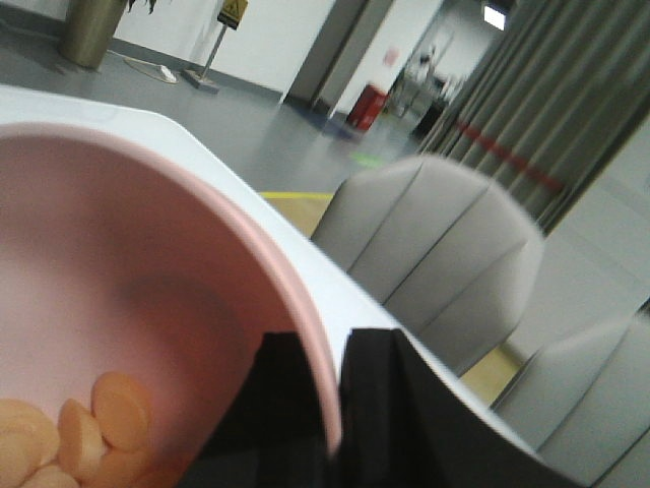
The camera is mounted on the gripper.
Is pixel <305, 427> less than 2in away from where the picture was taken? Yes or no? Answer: no
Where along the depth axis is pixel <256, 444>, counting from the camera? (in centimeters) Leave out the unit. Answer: 8.0
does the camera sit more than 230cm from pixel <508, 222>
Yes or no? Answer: no
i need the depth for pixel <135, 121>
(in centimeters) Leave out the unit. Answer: 80.2
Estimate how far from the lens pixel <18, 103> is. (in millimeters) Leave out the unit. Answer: 649
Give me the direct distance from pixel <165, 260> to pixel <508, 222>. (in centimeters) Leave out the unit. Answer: 104.8
